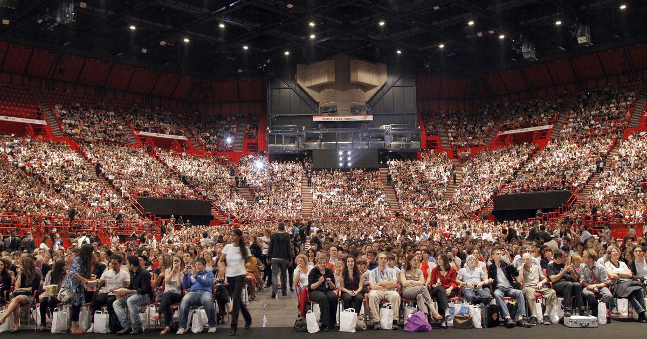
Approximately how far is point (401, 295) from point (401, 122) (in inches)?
1313

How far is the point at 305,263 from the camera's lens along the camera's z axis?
10.8m

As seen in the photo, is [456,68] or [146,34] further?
[456,68]

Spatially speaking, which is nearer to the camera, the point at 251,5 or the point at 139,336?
the point at 139,336

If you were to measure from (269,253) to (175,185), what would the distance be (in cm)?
2071

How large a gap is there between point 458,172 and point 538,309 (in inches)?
1198

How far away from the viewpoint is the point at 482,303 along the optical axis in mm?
9812

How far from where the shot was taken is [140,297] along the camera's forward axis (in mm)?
9594

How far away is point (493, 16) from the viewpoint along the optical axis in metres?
32.0

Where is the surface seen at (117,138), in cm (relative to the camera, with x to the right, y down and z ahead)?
(-1358, -205, 3653)

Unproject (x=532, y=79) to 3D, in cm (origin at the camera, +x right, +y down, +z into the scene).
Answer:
(1614, -698, 4275)

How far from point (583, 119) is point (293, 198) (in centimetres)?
1977

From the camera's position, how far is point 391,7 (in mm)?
31844

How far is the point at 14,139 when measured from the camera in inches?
1174

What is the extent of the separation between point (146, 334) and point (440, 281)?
207 inches

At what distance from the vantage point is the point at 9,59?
34969 millimetres

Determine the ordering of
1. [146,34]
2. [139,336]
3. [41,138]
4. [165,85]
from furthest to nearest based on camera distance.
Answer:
[165,85], [146,34], [41,138], [139,336]

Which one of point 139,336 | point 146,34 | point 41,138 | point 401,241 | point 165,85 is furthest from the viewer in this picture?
point 165,85

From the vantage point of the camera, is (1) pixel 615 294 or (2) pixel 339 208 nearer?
(1) pixel 615 294

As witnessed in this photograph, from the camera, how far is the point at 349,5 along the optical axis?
3114 centimetres

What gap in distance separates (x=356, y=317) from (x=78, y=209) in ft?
59.0

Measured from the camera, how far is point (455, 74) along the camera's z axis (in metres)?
45.8

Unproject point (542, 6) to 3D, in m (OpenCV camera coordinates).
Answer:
(12.96, -9.70, 32.78)
